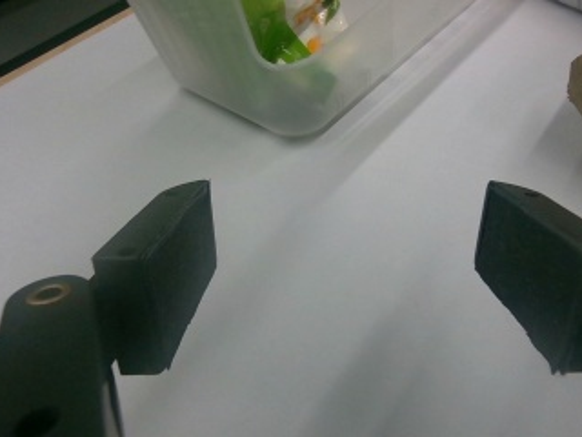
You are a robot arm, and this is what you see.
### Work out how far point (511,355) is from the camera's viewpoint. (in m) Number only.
0.13

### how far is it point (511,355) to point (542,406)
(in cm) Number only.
2

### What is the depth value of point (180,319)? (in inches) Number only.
3

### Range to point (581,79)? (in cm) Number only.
16

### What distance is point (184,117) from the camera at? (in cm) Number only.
26

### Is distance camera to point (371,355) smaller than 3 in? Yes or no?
No.

